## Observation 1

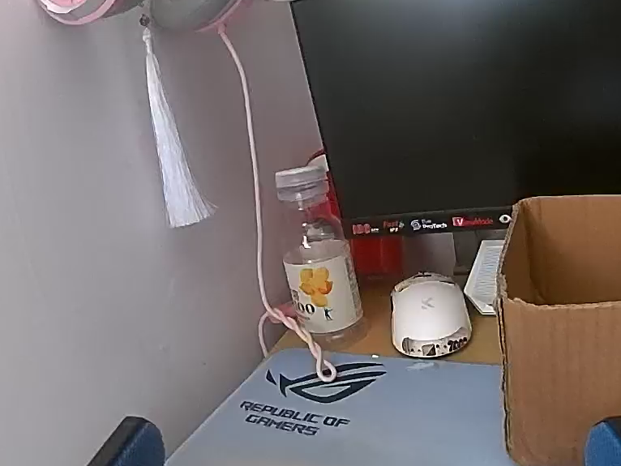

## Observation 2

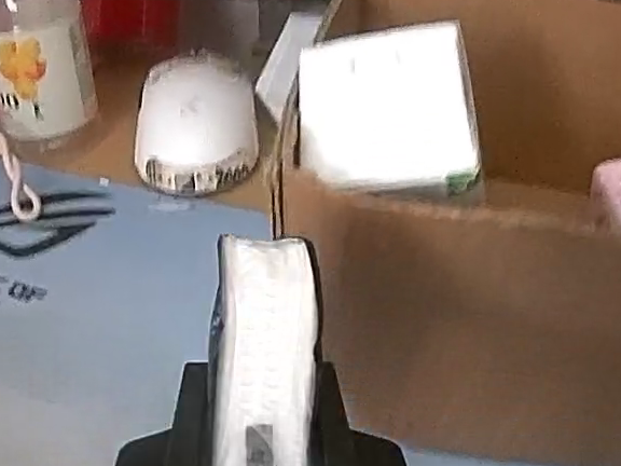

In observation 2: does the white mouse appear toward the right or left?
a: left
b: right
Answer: a
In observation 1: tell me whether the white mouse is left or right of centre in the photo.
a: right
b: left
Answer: a
